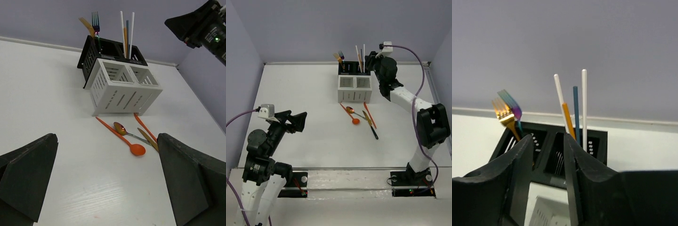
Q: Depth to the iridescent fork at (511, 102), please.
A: about 33.9 centimeters
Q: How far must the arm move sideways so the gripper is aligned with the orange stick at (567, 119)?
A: right 2.5 centimeters
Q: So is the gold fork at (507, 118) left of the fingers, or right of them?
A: left
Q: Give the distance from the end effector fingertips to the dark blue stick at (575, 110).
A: about 16.5 centimeters
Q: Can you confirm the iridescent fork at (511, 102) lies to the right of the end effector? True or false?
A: false
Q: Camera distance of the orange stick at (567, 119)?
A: about 30.6 centimeters
